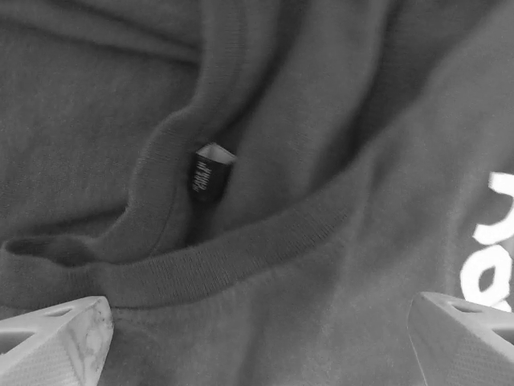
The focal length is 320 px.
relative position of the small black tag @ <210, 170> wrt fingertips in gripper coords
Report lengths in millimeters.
left 17, up 33, forward 30
